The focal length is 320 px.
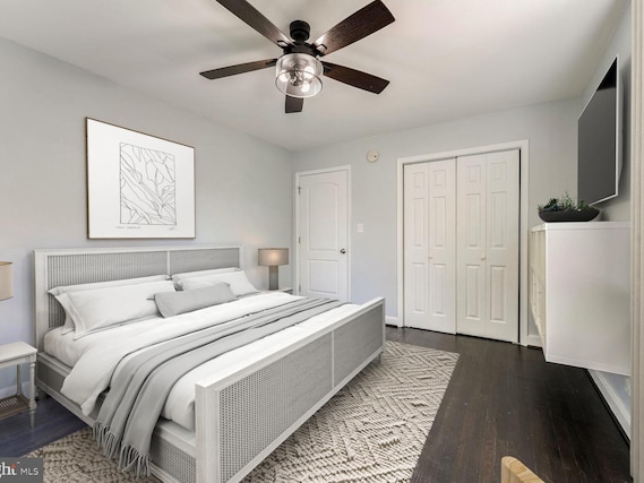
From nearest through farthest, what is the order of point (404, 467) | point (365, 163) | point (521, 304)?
1. point (404, 467)
2. point (521, 304)
3. point (365, 163)

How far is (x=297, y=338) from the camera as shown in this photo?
5.90 ft

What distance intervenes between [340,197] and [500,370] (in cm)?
281

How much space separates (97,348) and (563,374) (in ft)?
11.2

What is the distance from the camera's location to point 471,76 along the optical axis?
266 centimetres

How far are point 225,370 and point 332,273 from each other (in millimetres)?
3316

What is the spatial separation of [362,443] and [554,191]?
119 inches

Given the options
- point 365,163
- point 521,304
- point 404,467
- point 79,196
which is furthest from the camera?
point 365,163

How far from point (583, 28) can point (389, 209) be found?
245 cm

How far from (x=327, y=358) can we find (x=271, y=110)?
2.59 meters

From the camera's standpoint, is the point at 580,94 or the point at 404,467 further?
the point at 580,94

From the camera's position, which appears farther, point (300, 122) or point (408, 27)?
point (300, 122)

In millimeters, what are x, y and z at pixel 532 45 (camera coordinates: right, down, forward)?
(1495, -1389, 2228)

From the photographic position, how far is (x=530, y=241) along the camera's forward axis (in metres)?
3.13

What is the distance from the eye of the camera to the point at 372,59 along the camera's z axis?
242 centimetres

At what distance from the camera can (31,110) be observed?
237 cm

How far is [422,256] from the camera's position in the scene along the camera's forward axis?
13.0 ft

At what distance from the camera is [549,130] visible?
3171 mm

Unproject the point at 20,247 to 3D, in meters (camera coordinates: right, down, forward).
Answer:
(-2.17, 0.04, 2.33)

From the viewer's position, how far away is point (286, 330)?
2113 mm

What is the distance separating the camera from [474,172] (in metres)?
3.58

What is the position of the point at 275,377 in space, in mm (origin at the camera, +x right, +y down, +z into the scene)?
(-233, 685, 1604)

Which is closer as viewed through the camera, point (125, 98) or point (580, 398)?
point (580, 398)
